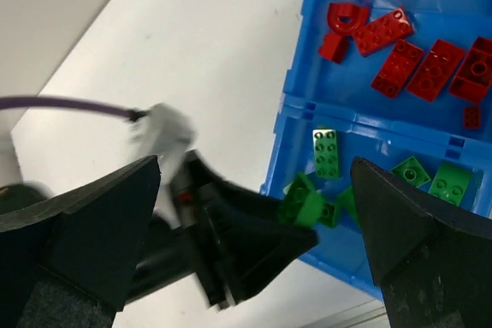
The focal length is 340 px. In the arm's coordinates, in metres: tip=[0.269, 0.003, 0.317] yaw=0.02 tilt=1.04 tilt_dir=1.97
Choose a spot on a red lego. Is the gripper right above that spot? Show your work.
Red lego: at (444, 56)
Spot straight below the gripper: (397, 149)
Offset right in the image ≈ 0.054 m
Offset up in the image ≈ 0.102 m
Image right, in the arm's axes = (cos(yaw), sin(yaw)) = (cos(0.02), sin(0.02)) = (1.000, 0.020)
Image up, in the arm's axes = (-sin(yaw), cos(yaw)) = (-0.020, 1.000)
Move = offset right × image right + offset up × image up = 0.054 × (1.000, 0.020) + 0.102 × (-0.020, 1.000) = (0.052, 0.103) m
New position = tip + move = (0.269, 0.003) + (0.052, 0.103) = (0.321, 0.106) m
Length of the move = √(0.052² + 0.103²) = 0.115 m
Lined up (within 0.02 m)? 0.115 ≥ 0.02, so no
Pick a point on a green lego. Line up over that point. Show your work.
Green lego: at (452, 179)
Spot straight below the gripper: (397, 149)
Offset right in the image ≈ 0.057 m
Offset up in the image ≈ -0.030 m
Image right, in the arm's axes = (cos(yaw), sin(yaw)) = (cos(0.02), sin(0.02)) = (1.000, 0.020)
Image up, in the arm's axes = (-sin(yaw), cos(yaw)) = (-0.020, 1.000)
Move = offset right × image right + offset up × image up = 0.057 × (1.000, 0.020) + (-0.030) × (-0.020, 1.000) = (0.058, -0.029) m
New position = tip + move = (0.269, 0.003) + (0.058, -0.029) = (0.327, -0.026) m
Length of the move = √(0.058² + (-0.029)²) = 0.065 m
Lined up before moving (within 0.02 m)? 0.065 ≥ 0.02, so no
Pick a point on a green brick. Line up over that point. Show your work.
Green brick: at (324, 137)
Spot straight below the gripper: (397, 149)
Offset right in the image ≈ -0.087 m
Offset up in the image ≈ 0.015 m
Image right, in the arm's axes = (cos(yaw), sin(yaw)) = (cos(0.02), sin(0.02)) = (1.000, 0.020)
Image up, in the arm's axes = (-sin(yaw), cos(yaw)) = (-0.020, 1.000)
Move = offset right × image right + offset up × image up = -0.087 × (1.000, 0.020) + 0.015 × (-0.020, 1.000) = (-0.087, 0.013) m
New position = tip + move = (0.269, 0.003) + (-0.087, 0.013) = (0.182, 0.016) m
Length of the move = √((-0.087)² + 0.013²) = 0.088 m
Lined up before moving (within 0.02 m)? 0.088 ≥ 0.02, so no
